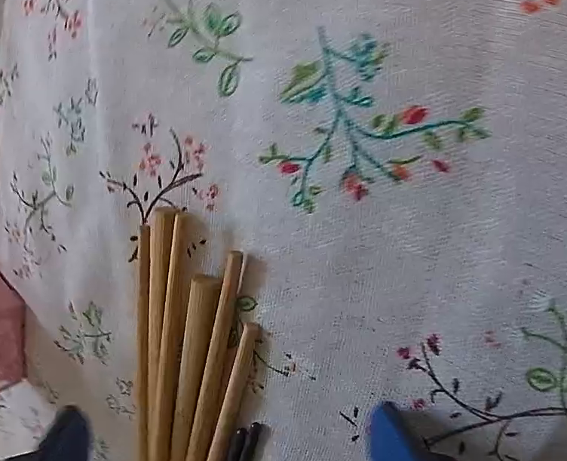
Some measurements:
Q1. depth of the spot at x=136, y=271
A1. 16.1 cm.

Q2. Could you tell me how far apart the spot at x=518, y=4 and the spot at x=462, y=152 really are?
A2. 3.7 cm.

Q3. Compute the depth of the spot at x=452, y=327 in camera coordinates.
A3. 10.4 cm.

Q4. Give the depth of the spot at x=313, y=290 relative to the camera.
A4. 12.4 cm.

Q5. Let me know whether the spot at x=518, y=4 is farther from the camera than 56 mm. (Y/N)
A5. Y.

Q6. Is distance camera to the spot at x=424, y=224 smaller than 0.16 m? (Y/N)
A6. Y.

